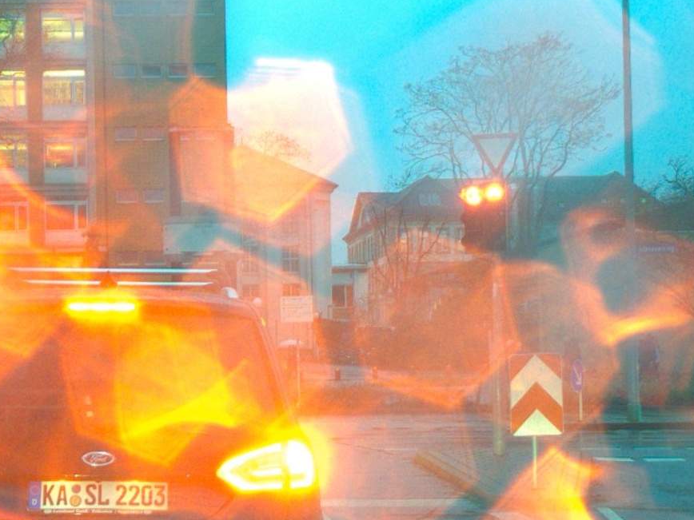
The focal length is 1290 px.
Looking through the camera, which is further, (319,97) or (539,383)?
(319,97)

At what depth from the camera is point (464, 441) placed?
12.7 meters

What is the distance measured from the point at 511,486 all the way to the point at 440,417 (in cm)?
92

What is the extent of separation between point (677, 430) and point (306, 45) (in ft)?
20.8

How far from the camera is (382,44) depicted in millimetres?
15892

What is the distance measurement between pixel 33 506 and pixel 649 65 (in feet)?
40.9

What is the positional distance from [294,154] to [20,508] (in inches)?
462

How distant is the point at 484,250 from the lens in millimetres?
12815

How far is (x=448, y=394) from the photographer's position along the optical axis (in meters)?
12.7

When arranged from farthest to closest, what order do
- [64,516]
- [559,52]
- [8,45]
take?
[559,52] → [8,45] → [64,516]

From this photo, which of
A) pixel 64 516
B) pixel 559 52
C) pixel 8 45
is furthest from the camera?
pixel 559 52

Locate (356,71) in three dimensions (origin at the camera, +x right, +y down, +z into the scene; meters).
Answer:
(0.11, -2.18, 15.93)

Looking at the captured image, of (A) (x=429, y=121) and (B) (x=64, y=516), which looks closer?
(B) (x=64, y=516)

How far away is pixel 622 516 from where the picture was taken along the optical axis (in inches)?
488

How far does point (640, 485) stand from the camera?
12505mm

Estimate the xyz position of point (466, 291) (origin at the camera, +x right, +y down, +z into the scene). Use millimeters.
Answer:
(1155, 297, 12786)

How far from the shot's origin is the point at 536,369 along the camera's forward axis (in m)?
12.7

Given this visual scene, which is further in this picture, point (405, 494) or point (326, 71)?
point (326, 71)

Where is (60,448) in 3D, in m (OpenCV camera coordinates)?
(-1.04, 0.65, 4.60)

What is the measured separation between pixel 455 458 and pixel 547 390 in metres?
1.08

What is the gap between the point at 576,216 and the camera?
501 inches

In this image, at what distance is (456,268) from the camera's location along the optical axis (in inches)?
505

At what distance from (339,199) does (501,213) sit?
11.6 feet
